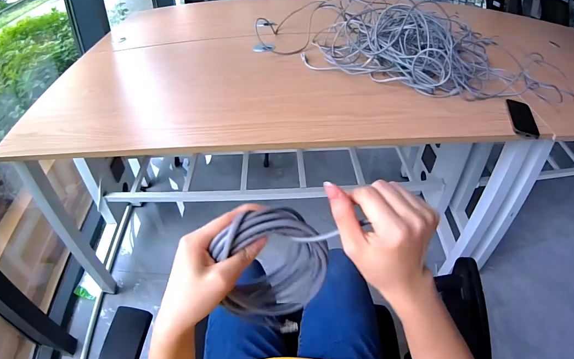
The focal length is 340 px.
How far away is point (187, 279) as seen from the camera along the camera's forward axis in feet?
0.864

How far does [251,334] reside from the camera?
0.569 meters

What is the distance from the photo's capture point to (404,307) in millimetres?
280

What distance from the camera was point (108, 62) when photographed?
99.9 cm

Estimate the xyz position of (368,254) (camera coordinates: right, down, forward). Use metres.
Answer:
(0.065, 0.061, 0.262)

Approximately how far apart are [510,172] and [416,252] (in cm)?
76.6

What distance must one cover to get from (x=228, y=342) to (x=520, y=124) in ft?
2.474

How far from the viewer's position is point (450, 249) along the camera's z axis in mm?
1123

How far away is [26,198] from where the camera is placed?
1.211 metres

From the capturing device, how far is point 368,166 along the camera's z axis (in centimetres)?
205.7

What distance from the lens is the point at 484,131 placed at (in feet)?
2.174

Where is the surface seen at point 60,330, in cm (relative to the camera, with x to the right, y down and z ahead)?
(-80.6, 57.6, 94.3)

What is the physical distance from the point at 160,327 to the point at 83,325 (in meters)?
1.086

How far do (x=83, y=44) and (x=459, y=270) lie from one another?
161.4 cm

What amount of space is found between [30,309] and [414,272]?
113.7 cm

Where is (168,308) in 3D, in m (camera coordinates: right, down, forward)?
(-0.099, 0.112, 0.264)

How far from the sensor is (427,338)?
0.283m

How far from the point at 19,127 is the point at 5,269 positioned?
695mm
